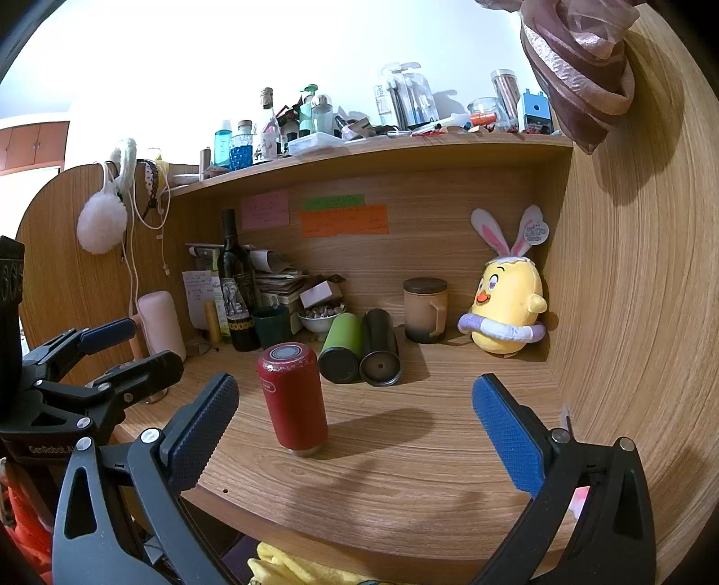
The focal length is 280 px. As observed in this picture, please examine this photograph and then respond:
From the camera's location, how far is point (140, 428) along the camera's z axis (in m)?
0.294

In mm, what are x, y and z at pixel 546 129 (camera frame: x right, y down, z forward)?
(260, -231, 257)

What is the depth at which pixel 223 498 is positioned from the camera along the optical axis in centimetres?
21.1

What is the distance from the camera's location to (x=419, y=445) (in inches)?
11.25

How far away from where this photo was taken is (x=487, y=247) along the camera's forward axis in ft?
1.731

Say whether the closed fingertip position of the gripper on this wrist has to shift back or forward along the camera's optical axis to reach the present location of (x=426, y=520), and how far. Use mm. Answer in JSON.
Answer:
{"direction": "forward", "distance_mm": 56}

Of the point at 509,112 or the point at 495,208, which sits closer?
the point at 509,112

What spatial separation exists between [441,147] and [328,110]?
0.847ft

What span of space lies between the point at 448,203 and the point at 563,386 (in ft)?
1.337

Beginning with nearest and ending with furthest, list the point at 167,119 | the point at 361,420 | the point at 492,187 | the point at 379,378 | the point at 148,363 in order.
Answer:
the point at 148,363 → the point at 361,420 → the point at 379,378 → the point at 492,187 → the point at 167,119

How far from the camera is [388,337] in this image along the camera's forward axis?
45.2cm

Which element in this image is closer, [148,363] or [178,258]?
[148,363]

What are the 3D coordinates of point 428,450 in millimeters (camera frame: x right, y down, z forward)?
(84, 171, 276)

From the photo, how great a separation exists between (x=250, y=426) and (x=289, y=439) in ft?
0.335

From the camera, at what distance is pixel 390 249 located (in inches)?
23.44

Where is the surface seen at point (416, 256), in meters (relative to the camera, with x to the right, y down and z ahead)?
(0.132, -0.092, 0.582)

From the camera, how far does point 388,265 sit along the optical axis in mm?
608

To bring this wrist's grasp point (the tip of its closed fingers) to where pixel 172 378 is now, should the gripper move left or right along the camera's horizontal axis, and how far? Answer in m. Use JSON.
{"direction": "left", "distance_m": 0.098}

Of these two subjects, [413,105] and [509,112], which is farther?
[413,105]

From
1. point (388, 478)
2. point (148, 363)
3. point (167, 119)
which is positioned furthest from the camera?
point (167, 119)

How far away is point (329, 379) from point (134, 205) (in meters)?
0.514

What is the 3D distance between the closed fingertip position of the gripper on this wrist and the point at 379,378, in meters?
0.305

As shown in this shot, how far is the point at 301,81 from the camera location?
544mm

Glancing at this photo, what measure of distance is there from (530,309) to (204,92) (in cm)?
107.0

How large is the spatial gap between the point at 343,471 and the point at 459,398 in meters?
0.198

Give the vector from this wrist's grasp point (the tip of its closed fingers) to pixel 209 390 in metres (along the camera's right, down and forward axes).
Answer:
(-0.056, -0.002, -0.038)

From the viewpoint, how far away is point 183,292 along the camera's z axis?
1.921 ft
